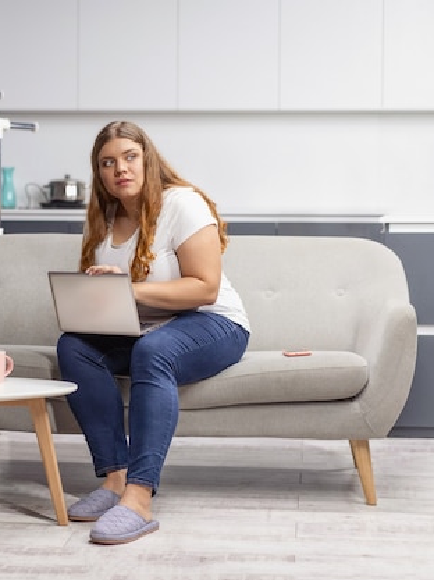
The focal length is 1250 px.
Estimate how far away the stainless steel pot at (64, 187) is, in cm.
655.5
